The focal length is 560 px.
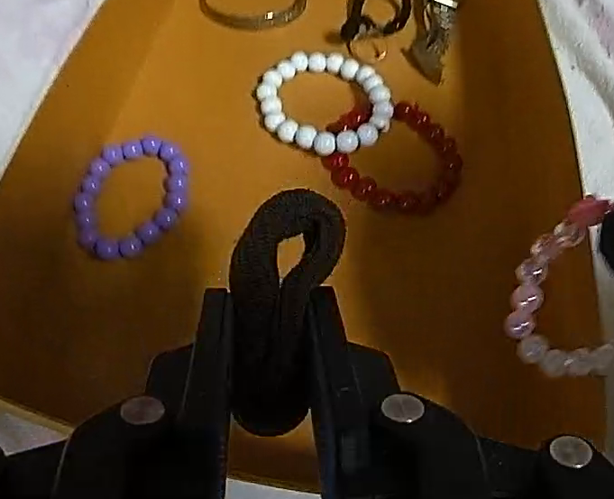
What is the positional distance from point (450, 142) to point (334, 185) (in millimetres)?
61

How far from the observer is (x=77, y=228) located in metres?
0.211

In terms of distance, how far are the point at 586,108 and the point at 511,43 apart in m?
0.071

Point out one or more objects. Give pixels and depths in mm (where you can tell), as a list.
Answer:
- purple bead bracelet (132, 208)
- pink bead bracelet (542, 310)
- black cord (375, 8)
- watch (438, 13): 298 mm
- open orange box (555, 85): 210 mm

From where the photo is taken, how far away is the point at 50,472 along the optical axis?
73 millimetres

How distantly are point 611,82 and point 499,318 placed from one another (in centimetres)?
19.7

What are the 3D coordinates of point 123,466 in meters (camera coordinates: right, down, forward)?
(-0.024, 0.031, 0.069)

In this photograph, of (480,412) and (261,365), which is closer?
(261,365)

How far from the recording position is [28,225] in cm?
17.9

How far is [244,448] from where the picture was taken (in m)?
0.184

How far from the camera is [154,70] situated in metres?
0.263

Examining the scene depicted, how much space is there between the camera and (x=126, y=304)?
0.201 metres

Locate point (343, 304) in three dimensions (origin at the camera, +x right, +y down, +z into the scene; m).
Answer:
(0.014, 0.021, 0.212)

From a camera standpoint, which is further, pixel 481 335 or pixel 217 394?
pixel 481 335

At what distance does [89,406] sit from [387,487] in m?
0.138

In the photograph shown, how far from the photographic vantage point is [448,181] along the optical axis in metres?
0.241

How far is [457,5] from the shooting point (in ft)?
1.020

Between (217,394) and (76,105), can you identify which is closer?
(217,394)
